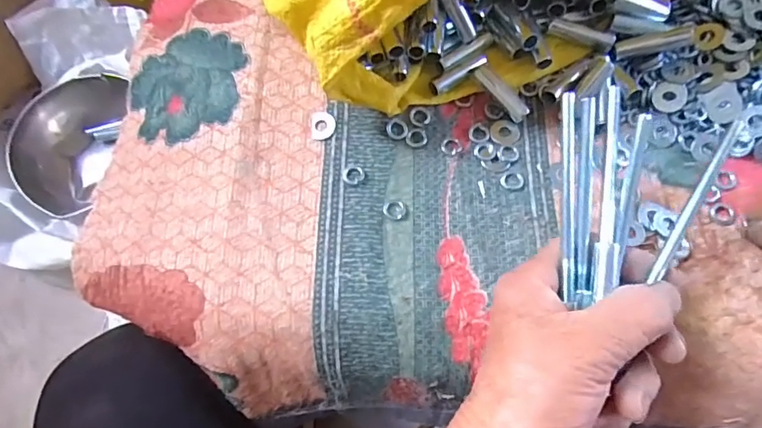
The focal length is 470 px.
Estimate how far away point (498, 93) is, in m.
0.298
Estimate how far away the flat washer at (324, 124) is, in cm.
30.0
